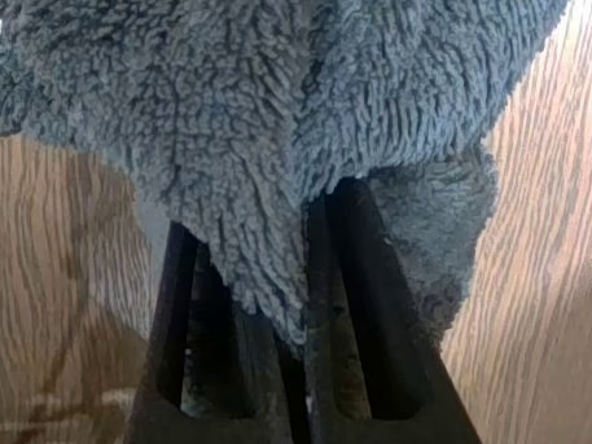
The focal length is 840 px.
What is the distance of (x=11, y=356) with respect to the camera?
0.52 metres

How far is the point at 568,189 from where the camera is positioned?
515 millimetres

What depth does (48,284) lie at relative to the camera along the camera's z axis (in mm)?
496

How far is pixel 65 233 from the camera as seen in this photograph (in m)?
0.48

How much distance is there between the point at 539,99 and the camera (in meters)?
0.49

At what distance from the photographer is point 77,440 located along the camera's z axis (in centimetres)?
55.0

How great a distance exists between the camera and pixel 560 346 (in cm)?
56.8
